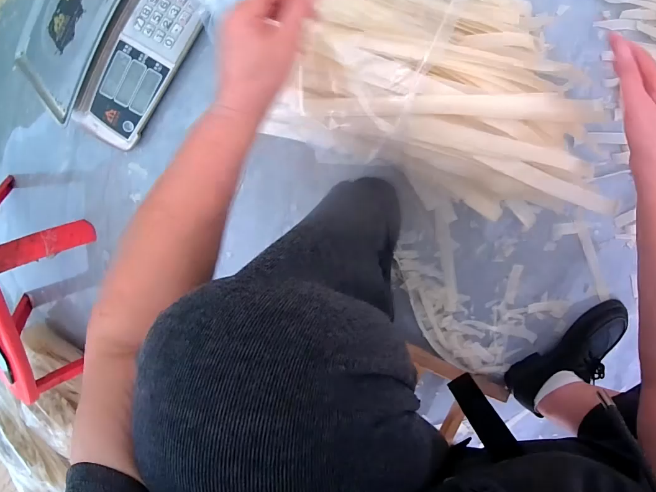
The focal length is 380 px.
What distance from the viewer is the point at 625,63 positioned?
224 mm

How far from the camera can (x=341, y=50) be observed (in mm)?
324

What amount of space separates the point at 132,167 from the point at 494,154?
566mm

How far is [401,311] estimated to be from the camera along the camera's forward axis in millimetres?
587

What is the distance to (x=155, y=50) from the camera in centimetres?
46.5

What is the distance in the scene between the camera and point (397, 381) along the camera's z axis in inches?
7.79

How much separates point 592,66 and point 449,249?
0.340 metres

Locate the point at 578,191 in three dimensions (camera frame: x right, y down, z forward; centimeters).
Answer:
(23.8, -5.0, 30.7)

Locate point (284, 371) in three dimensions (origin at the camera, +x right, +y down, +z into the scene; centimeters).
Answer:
(-2.3, 6.2, 18.1)

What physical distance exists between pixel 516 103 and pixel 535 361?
1.523ft

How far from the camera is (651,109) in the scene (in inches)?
8.57

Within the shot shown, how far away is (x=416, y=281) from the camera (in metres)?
0.564

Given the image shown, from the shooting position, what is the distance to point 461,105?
321mm

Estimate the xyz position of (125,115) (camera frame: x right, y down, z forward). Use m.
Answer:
(-0.331, -0.187, 0.514)

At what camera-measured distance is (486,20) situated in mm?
344
